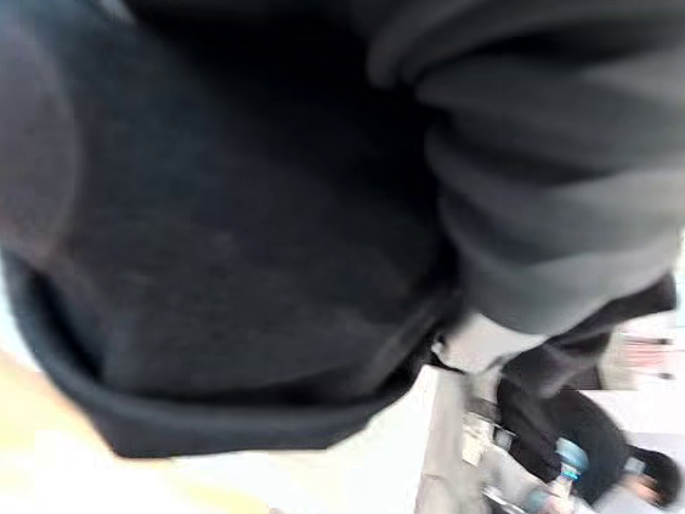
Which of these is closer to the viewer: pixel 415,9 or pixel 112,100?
Pixel 415,9, it seems.

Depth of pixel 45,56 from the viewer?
It's roughly 85 mm from the lens.

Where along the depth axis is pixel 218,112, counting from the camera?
Close to 88 mm.

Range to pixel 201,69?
Roughly 85 mm.

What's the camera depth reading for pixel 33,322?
About 101 mm from the camera.

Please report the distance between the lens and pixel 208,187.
Estimated at 92 mm.

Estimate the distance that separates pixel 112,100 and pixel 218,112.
The distance is about 24 mm.

